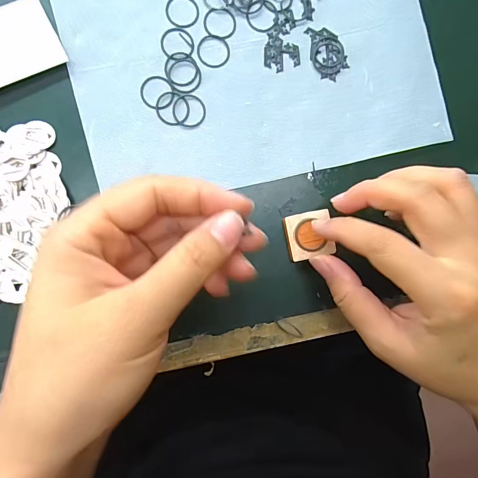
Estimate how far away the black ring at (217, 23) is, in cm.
22.9
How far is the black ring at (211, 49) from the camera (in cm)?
22.8
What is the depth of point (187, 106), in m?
0.224
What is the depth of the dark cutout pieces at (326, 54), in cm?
23.7
